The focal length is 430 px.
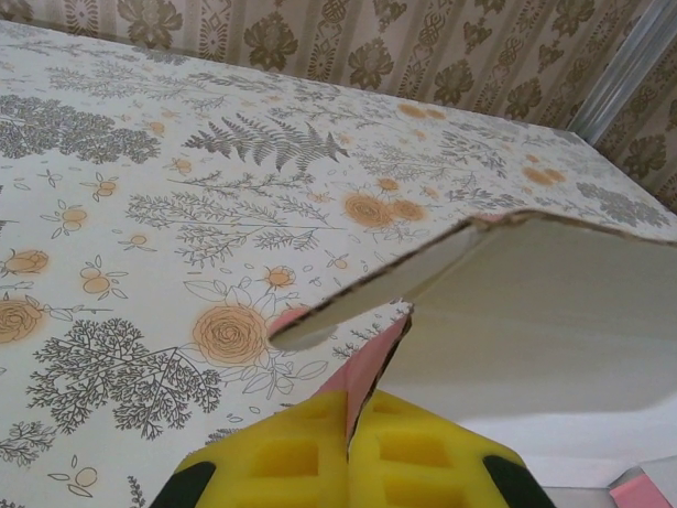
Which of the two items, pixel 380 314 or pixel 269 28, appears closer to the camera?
pixel 380 314

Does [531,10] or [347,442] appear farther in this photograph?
[531,10]

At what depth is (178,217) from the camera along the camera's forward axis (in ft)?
0.958

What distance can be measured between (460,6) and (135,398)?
1.994 ft

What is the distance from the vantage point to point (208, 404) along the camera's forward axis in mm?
203

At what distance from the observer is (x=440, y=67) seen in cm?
62.7

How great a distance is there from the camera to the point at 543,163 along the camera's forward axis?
1.871 ft

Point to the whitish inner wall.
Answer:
(557, 307)

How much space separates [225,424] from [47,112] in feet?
0.969

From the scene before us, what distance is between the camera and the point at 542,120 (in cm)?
74.2

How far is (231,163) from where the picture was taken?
14.12 inches

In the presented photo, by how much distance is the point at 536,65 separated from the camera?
0.665m

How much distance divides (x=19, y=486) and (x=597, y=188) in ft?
2.090

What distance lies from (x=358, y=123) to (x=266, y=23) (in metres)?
0.180

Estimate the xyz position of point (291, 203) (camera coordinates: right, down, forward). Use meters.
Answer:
(-0.038, -0.040, 0.341)

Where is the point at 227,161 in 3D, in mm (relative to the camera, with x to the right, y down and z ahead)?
(-93, -77, 359)

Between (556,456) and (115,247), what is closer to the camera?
(556,456)

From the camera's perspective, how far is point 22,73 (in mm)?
369
